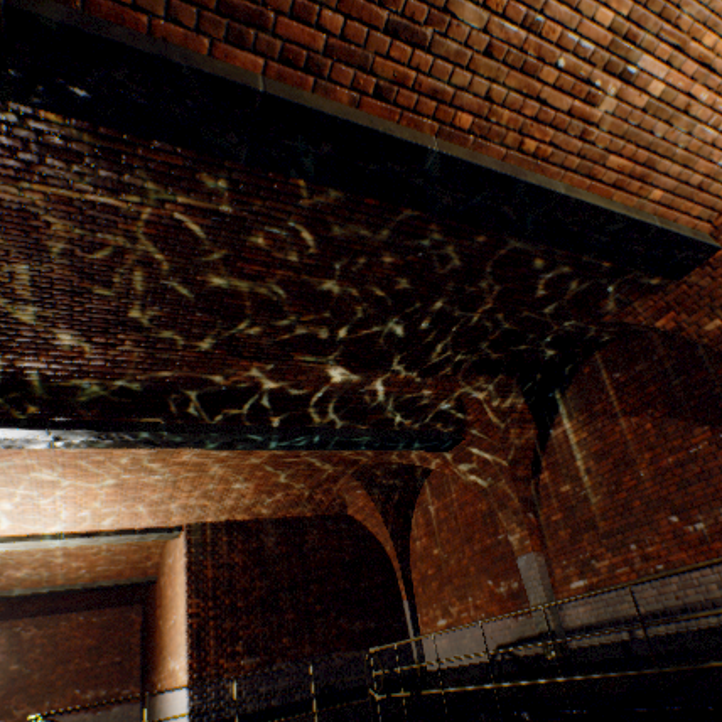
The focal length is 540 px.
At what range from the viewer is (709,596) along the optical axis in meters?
6.05

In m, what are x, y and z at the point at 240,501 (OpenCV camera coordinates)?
(-2.48, 3.01, 11.41)

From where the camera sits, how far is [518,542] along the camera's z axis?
893cm

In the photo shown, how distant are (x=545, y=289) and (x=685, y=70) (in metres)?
2.59

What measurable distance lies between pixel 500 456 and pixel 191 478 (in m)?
5.66

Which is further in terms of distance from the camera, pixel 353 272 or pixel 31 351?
pixel 31 351

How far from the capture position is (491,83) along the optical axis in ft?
12.7

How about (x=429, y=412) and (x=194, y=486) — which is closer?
(x=429, y=412)

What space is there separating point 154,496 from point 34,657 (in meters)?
11.4

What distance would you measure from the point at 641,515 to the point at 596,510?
804 mm

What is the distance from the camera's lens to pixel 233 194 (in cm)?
447

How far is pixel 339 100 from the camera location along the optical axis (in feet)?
12.3

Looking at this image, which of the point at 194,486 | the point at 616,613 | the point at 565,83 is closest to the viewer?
the point at 565,83

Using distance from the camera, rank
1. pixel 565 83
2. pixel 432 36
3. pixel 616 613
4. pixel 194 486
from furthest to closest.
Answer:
pixel 194 486 → pixel 616 613 → pixel 565 83 → pixel 432 36

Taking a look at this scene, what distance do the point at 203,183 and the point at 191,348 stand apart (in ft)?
8.53

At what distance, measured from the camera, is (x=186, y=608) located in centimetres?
1063

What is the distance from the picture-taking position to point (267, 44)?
345 centimetres

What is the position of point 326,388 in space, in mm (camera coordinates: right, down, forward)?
(-451, 425, 7615)

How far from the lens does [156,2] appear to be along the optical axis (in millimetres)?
3211

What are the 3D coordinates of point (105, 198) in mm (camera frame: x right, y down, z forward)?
(-1914, -1206, 4471)

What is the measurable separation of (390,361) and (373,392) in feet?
2.23

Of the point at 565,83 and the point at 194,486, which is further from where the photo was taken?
the point at 194,486

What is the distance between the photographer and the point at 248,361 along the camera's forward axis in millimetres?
6879
